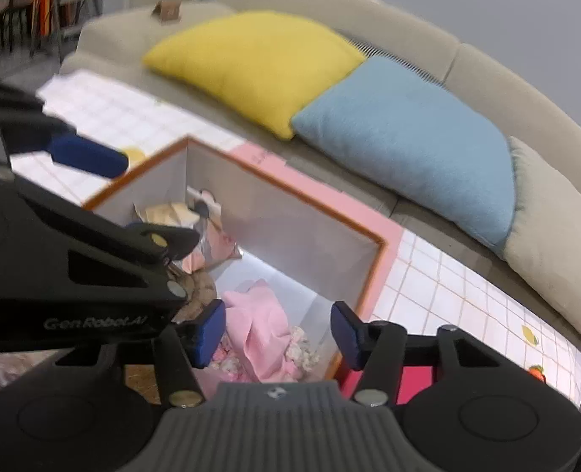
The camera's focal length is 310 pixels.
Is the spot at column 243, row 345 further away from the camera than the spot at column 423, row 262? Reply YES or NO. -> NO
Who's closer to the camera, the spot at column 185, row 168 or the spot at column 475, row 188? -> The spot at column 185, row 168
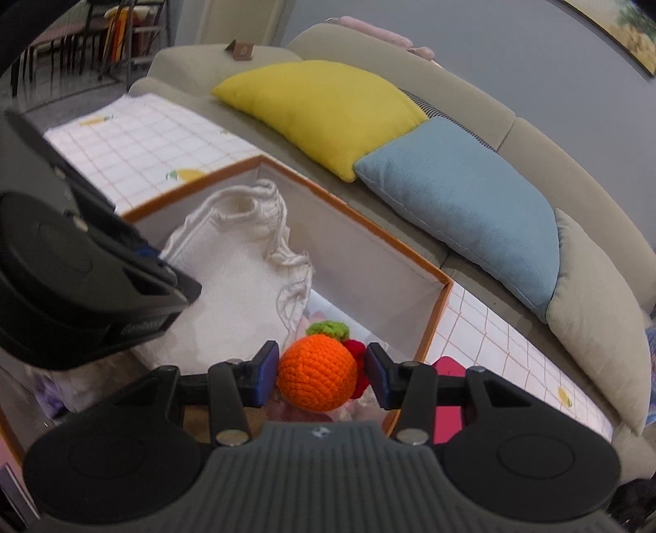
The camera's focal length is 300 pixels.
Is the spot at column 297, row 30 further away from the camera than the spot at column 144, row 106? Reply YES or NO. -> YES
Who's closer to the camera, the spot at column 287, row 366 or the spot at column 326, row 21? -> The spot at column 287, row 366
